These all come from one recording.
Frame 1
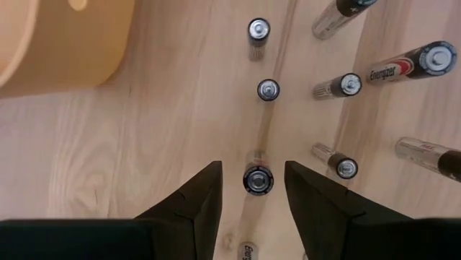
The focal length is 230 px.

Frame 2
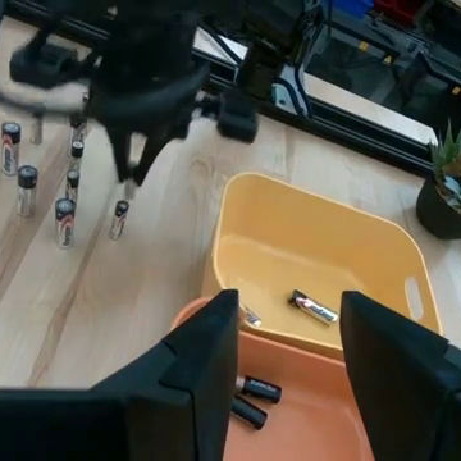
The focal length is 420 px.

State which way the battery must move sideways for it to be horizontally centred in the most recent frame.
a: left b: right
b
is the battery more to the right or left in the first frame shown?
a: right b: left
a
